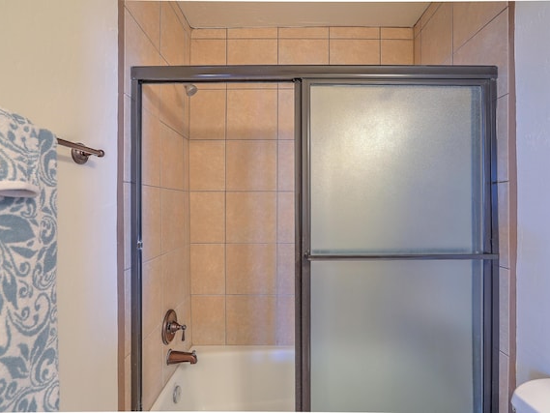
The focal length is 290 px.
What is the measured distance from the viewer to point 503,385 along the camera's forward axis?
0.93m

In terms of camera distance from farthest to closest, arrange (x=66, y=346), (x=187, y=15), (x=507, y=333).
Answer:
1. (x=187, y=15)
2. (x=507, y=333)
3. (x=66, y=346)

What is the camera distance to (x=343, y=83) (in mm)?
959

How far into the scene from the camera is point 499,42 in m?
0.94

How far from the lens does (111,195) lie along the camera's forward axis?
93cm

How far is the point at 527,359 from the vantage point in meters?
0.85

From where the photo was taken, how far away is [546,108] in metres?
0.77

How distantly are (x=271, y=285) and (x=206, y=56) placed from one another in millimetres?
1397

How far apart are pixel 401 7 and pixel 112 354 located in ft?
6.40

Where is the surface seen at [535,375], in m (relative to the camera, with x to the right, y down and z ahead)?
(0.76, 0.49, 0.82)

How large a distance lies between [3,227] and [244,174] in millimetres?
1330

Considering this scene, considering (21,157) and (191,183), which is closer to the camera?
(21,157)

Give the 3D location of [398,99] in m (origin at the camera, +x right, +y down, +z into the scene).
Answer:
(0.42, -0.36, 0.96)

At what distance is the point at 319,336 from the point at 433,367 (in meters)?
0.41

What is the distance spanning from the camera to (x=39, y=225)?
0.51m

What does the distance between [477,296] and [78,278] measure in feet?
4.02

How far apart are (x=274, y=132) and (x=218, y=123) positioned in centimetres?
33

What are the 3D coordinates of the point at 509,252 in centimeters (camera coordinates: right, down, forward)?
(75, 15, 90)

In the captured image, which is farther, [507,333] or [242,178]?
[242,178]

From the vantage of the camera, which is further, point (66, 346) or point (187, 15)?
point (187, 15)

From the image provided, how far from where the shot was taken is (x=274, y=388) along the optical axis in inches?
66.7

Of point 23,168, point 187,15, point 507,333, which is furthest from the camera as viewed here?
point 187,15

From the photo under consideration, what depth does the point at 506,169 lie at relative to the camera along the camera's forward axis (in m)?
0.91
